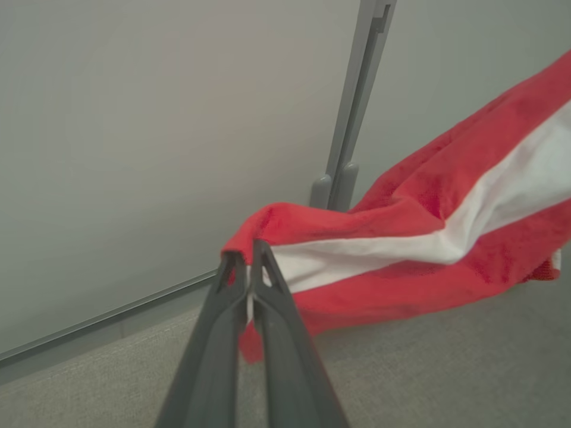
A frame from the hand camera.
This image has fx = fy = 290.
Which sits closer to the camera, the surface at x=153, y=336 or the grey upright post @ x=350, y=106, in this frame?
The surface at x=153, y=336
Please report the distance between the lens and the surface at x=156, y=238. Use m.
About 0.427 m
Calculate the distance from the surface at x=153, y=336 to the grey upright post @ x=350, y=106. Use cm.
About 44.4 cm
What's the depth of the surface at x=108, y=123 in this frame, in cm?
About 28.9 cm
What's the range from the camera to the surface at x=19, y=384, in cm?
About 20.9 cm
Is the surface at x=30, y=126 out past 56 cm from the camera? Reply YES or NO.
NO
